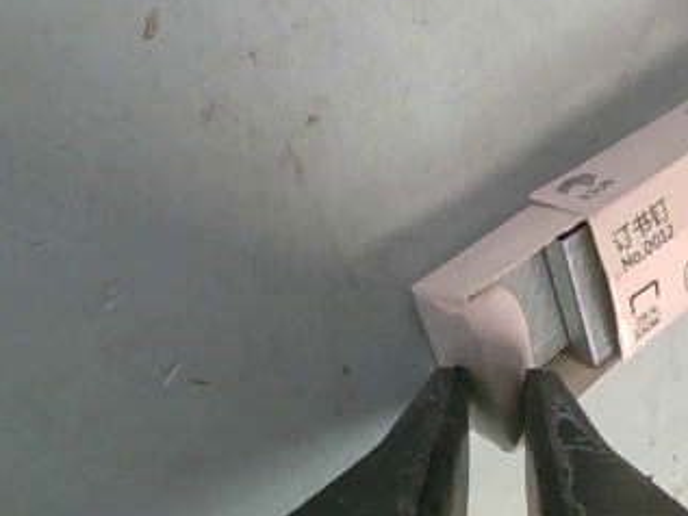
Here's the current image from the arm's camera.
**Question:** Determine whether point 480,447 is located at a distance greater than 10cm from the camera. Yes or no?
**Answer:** Yes

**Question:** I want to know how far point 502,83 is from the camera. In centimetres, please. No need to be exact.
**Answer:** Roughly 15cm from the viewpoint.

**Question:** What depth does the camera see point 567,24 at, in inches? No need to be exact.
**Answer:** The camera is 6in from point 567,24.

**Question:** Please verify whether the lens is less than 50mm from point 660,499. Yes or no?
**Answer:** No

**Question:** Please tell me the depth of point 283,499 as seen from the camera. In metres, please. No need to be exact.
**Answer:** Looks like 0.14m.

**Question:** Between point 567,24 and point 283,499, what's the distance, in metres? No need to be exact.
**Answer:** It's about 0.09m.

